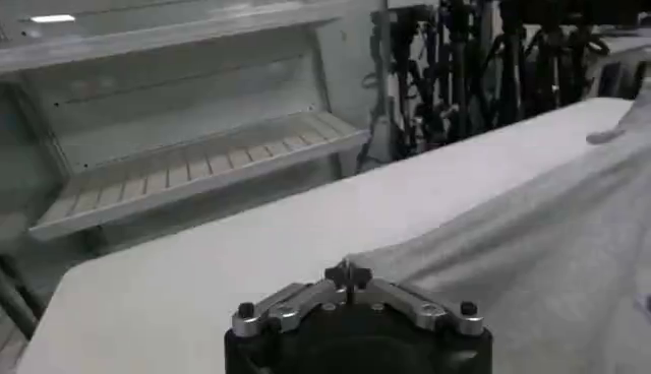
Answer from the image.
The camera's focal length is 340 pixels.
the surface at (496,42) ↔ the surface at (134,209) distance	57.5 inches
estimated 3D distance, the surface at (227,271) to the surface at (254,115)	35.8 inches
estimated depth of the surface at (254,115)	49.2 inches
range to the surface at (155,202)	34.0 inches
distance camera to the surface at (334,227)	19.4 inches
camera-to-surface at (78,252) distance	43.5 inches
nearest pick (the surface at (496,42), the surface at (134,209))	the surface at (134,209)
